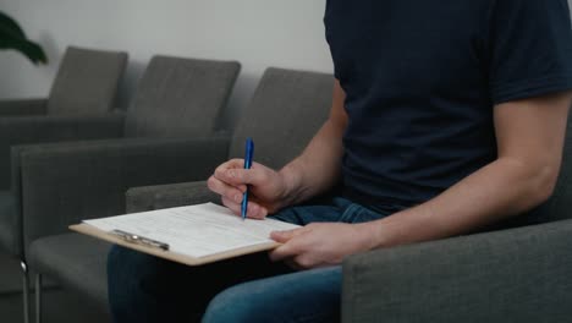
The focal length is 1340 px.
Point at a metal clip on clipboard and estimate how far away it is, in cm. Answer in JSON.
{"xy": [139, 240], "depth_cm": 189.1}
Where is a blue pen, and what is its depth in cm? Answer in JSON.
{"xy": [247, 167], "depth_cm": 218.1}
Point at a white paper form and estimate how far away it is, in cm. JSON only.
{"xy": [193, 228], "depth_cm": 199.6}
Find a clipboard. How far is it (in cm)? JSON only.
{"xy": [168, 253], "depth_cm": 184.1}
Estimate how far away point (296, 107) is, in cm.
289.5
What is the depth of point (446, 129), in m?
2.04
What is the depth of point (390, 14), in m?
2.10
